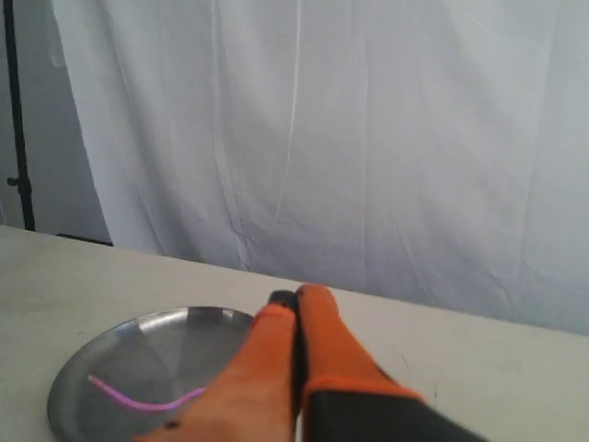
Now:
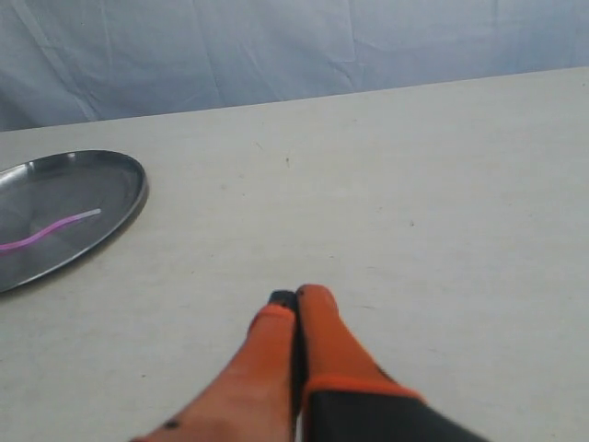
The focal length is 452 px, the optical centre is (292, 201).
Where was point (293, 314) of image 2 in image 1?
on the gripper
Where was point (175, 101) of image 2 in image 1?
[321, 264]
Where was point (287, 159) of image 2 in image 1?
[434, 393]
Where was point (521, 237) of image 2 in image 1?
out of view
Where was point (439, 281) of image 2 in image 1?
out of view
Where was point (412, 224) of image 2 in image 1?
out of view
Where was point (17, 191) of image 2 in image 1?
[170, 335]
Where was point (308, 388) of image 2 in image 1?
on the gripper
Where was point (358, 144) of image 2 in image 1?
[519, 401]
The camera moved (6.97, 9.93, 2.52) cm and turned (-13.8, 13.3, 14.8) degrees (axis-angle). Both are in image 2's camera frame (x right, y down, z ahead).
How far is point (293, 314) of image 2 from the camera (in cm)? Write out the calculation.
In image 1: it moves with the camera, so can't triangulate
Depth by eye ≈ 10.0 cm
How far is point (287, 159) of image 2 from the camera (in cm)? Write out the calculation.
In image 1: (434, 393)
Lens distortion: small
With the camera's turn undone = (434, 393) rotated by (13.8, -13.3, -14.8) degrees = (346, 244)
Shift in y = 244 - 159 = 85 px
Pixels from centre = 244 - 201 = 43 px
Depth = (focal length × move down - pixels from centre × move ahead) / shift = (452 × 9.93 - 43 × 2.52) / 85 = (4488.36 - 108.36) / 85 = 4380 / 85 = 51.5 cm
